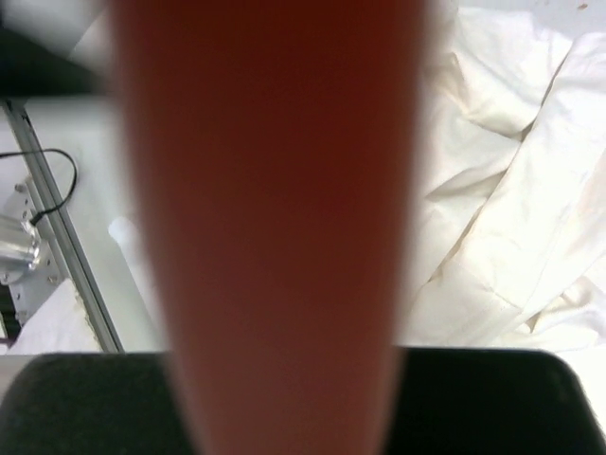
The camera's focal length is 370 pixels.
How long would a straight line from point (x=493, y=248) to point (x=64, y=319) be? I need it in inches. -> 17.3 inches
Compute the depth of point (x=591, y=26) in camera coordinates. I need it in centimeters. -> 26.7 centimeters
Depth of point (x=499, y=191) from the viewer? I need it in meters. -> 0.223 meters
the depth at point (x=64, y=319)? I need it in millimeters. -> 425 millimeters
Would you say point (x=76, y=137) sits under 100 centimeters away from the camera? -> yes
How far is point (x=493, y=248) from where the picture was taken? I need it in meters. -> 0.211 meters
